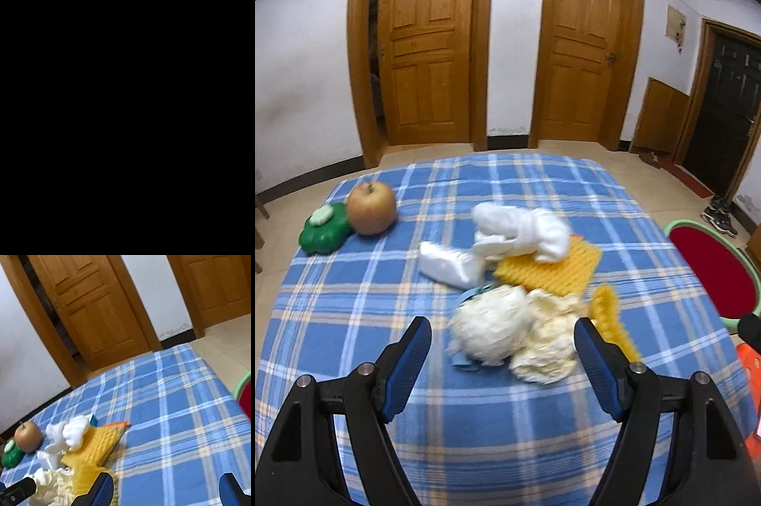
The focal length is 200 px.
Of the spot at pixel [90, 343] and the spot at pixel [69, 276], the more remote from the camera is the spot at pixel [90, 343].
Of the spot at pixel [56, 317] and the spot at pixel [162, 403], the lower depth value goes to the spot at pixel [162, 403].
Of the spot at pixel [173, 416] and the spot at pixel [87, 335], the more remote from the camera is the spot at pixel [87, 335].
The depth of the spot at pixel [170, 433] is 0.26 m.
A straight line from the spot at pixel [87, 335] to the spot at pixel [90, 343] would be 0.10 m long.
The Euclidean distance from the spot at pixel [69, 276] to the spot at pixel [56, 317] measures 0.57 m.
